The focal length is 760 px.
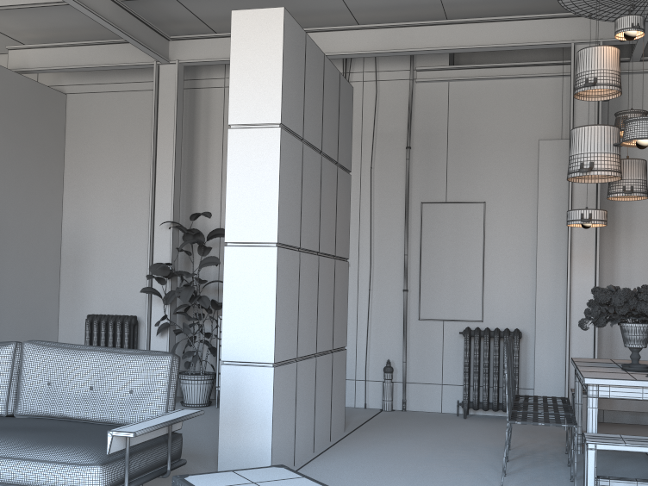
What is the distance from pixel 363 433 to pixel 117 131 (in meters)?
5.10

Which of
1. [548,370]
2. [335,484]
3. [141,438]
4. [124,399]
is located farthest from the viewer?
[548,370]

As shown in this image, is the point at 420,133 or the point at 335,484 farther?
the point at 420,133

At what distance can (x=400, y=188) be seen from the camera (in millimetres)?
8715

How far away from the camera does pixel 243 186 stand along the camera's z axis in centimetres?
533

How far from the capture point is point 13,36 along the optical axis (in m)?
9.58

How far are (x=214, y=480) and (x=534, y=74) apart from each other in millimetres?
6115

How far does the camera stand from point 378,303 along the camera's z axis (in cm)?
868

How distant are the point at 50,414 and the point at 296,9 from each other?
211 inches

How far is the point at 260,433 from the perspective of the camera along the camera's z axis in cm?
516

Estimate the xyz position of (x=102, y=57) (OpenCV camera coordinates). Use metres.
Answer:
(-2.59, -2.17, 9.16)

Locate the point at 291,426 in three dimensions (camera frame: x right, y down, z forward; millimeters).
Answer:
(-236, 1338, 5547)

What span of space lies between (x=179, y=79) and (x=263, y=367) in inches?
185

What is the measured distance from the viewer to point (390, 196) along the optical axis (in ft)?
28.7

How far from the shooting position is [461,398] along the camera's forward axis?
27.4 ft

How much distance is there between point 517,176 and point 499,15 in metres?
1.73

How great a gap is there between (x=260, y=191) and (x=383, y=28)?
12.1 ft

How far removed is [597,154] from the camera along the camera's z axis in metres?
5.72

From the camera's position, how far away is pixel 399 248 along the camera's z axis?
8.67 meters

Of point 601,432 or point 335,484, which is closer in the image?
point 335,484

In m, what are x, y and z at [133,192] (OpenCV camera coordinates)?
(-2.35, -0.62, 9.63)

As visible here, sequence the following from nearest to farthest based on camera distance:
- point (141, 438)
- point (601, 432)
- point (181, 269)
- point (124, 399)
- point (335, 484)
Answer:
1. point (141, 438)
2. point (124, 399)
3. point (335, 484)
4. point (601, 432)
5. point (181, 269)

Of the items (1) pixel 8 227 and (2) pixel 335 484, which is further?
(1) pixel 8 227
